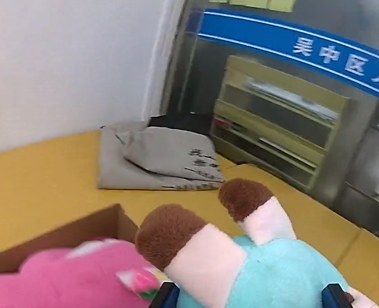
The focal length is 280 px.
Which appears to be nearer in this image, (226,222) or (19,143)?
(226,222)

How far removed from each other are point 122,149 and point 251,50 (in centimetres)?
50.5

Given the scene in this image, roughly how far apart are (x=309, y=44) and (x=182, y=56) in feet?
1.549

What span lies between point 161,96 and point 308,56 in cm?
54.6

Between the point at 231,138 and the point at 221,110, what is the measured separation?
109 millimetres

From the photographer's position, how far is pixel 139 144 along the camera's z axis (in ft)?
2.176

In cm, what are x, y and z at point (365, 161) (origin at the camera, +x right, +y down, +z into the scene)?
(46.7, 0.4, 66.3)

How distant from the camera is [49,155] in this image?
2.289ft

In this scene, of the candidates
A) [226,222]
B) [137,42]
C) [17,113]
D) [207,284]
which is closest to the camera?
[207,284]

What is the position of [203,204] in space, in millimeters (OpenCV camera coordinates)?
(29, 105, 585)

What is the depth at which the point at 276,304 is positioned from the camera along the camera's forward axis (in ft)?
0.306

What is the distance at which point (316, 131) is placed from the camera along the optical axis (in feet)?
2.486

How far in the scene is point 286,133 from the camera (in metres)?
0.830

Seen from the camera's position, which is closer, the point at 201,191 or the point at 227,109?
the point at 201,191

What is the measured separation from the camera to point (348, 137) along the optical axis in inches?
27.19

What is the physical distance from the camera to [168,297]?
10.3 cm

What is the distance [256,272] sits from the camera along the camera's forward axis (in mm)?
103

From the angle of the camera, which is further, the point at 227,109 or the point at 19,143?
the point at 227,109

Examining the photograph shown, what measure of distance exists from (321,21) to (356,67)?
16.9cm

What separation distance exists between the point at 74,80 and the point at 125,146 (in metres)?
0.302

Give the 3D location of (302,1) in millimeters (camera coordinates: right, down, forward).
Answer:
(294, -462, 701)

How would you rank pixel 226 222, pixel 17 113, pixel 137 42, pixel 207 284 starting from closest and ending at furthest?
pixel 207 284 → pixel 226 222 → pixel 17 113 → pixel 137 42

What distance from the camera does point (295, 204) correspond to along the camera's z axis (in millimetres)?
645
